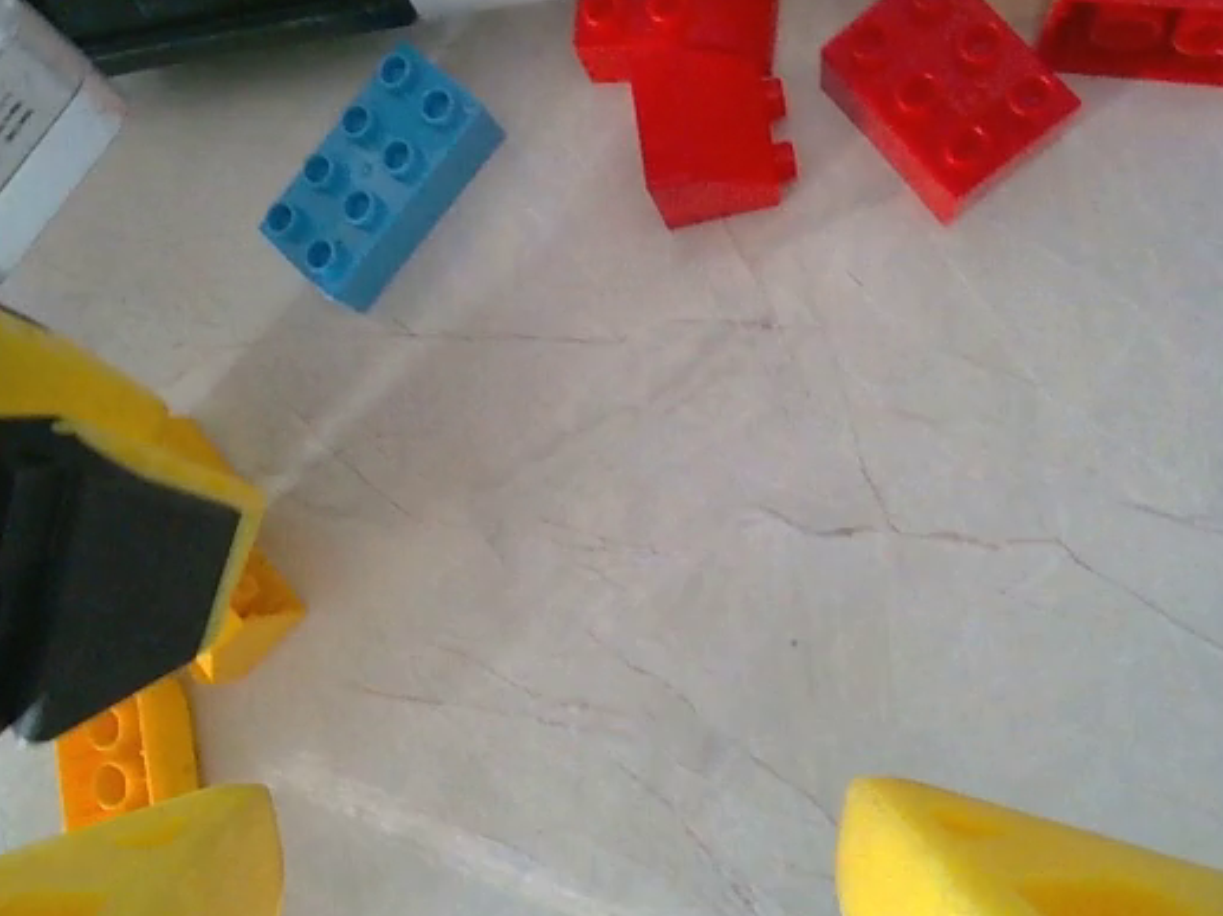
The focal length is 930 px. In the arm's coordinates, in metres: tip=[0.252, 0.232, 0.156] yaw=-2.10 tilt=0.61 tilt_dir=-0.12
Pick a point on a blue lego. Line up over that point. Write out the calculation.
Blue lego: at (382, 173)
Going straight down, the gripper lands at: (706, 672)
Gap right in the picture ≈ -0.077 m
Gap up in the picture ≈ 0.128 m
Picture right, in the arm's axes = (cos(yaw), sin(yaw)) = (cos(-2.10), sin(-2.10)) = (-0.505, -0.863)
Picture up, in the arm's axes = (-sin(yaw), cos(yaw)) = (0.863, -0.505)
Move = gap right × picture right + gap up × picture up = -0.077 × (-0.505, -0.863) + 0.128 × (0.863, -0.505) = (0.149, 0.002) m
Goal = tip + move = (0.252, 0.232) + (0.149, 0.002) = (0.401, 0.234) m
Distance to move = √(0.149² + 0.002²) = 0.149 m
Lined up to begin with (within 0.02 m)? 0.149 ≥ 0.02, so no
